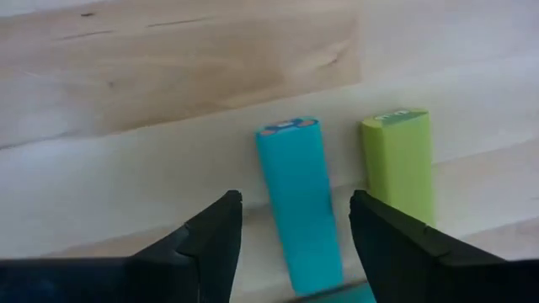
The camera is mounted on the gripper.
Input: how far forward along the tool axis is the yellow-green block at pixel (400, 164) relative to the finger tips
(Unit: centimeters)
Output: 0.7 centimeters
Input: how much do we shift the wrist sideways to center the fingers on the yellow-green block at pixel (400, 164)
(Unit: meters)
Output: right 0.043 meters
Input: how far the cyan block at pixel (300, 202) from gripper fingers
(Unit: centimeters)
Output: 0.3 centimeters
